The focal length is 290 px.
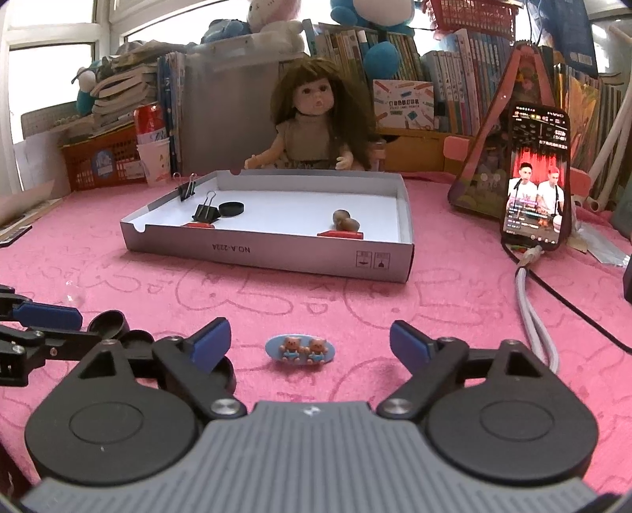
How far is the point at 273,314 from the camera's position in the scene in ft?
0.659

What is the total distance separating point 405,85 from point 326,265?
0.426m

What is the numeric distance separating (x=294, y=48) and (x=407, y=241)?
1.666ft

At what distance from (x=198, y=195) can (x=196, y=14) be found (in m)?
0.664

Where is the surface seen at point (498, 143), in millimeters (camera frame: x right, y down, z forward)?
(235, -137, 299)

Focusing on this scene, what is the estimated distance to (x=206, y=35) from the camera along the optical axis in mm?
536

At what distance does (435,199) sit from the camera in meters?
0.411

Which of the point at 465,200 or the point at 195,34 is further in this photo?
the point at 195,34

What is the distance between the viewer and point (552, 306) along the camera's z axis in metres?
0.183

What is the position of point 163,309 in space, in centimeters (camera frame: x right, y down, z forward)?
(-11.3, 4.5, 20.2)

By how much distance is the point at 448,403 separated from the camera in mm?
54

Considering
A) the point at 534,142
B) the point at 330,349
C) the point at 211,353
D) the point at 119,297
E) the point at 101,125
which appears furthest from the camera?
the point at 101,125

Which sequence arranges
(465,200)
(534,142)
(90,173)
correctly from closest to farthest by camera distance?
(534,142) < (465,200) < (90,173)

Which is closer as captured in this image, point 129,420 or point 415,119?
point 129,420

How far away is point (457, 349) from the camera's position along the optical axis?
0.081 m

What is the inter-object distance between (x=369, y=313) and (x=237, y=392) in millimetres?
103

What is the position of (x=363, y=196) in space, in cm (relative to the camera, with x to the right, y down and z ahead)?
(7.2, -7.8, 40.9)

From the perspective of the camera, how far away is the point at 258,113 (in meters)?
0.540

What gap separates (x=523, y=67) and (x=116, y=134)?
2.616ft

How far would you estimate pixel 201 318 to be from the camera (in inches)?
7.73

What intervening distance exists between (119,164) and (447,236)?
730mm

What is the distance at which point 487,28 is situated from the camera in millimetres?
390

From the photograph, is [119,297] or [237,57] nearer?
[119,297]
